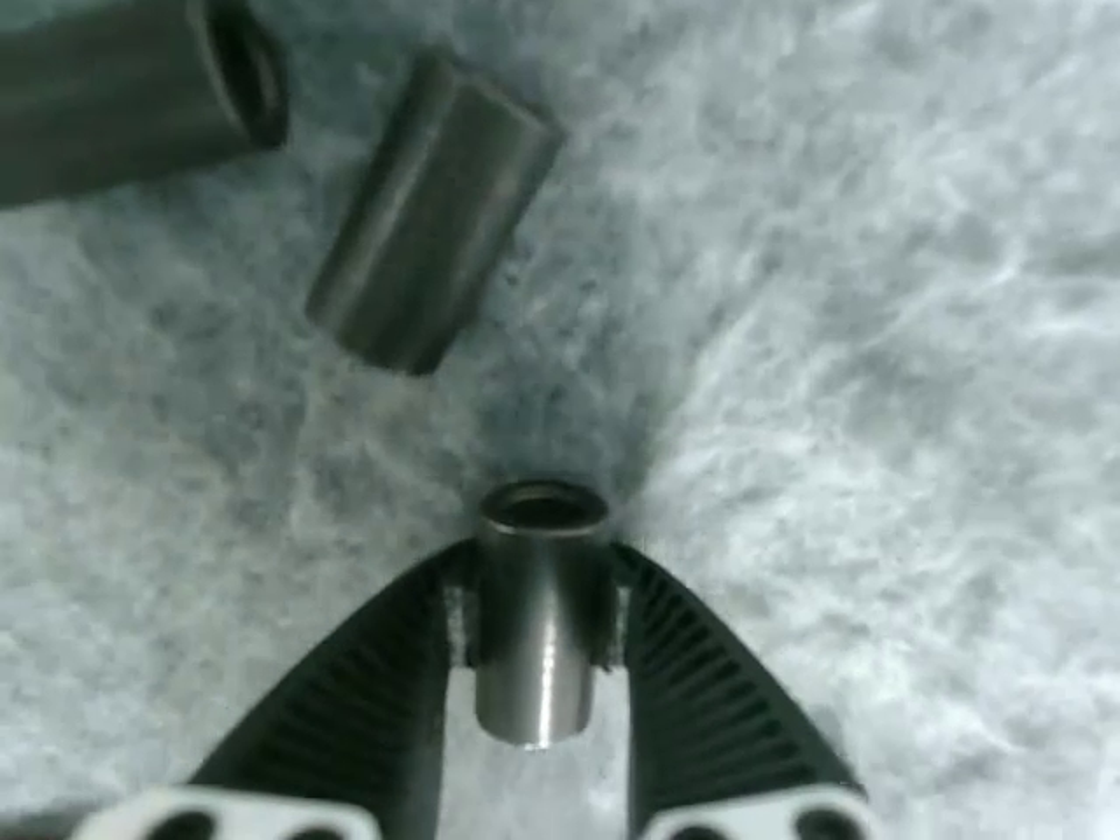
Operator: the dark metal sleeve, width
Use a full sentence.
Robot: From the image, the width of the dark metal sleeve is estimated at 1.9 cm.
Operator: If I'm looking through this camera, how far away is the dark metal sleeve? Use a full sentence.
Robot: The estimated depth of the dark metal sleeve from the camera is 10.9 cm.
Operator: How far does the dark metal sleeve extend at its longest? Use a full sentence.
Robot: At its longest, the dark metal sleeve measures roughly 3.8 cm.
